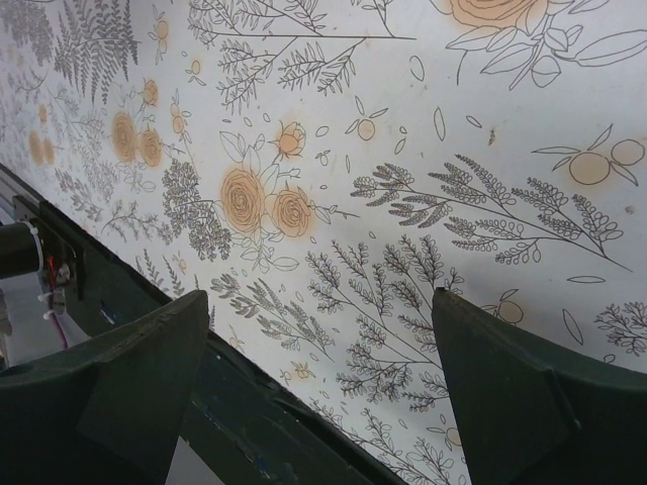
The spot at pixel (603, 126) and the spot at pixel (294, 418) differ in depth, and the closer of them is the spot at pixel (603, 126).
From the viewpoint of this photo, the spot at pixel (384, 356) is 200 mm away.
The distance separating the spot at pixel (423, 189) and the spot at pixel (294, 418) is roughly 178 mm.
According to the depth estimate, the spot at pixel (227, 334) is 284 mm from the camera.
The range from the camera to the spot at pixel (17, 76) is 439 mm.
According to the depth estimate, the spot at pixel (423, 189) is 169 mm from the camera.
